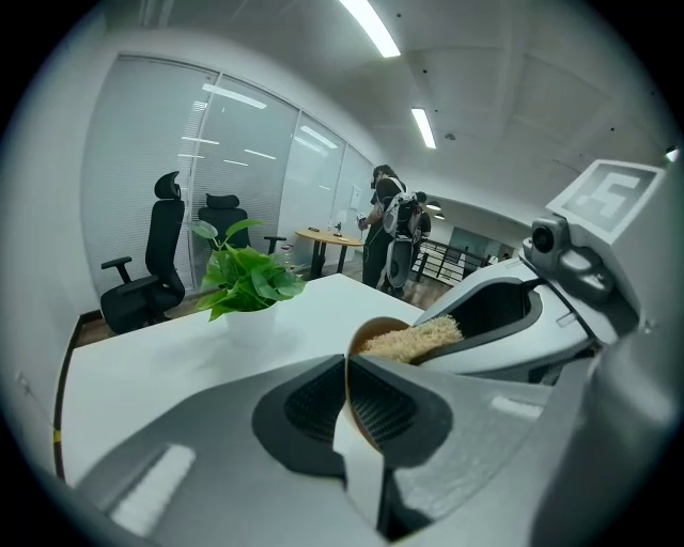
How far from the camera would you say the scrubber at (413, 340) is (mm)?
94 millimetres
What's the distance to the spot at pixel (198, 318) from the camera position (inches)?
11.2 inches
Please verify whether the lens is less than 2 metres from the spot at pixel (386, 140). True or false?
false
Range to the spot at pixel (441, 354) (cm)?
7.9 centimetres
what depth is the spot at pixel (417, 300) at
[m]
2.444 metres
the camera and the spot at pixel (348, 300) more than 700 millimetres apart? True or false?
false
